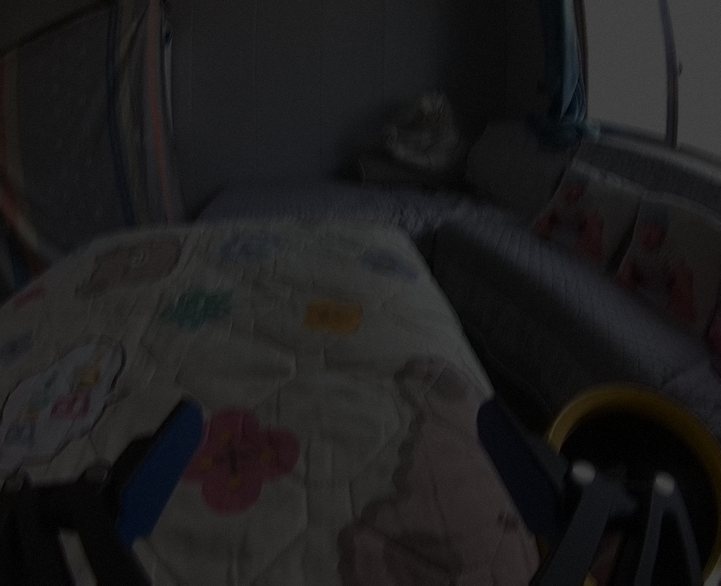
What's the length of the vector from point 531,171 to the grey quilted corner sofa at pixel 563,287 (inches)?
40.7
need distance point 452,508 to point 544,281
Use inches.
29.7
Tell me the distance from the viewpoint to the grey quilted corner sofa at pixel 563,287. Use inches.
29.0
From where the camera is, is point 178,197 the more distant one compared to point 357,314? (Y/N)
Y
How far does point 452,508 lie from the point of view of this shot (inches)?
6.3
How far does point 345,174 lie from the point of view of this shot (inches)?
81.8
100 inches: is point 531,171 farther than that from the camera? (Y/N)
N
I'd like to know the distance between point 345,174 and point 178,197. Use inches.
40.8
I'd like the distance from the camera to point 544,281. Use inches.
30.4
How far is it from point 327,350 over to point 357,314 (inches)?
2.5
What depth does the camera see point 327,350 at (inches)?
11.4
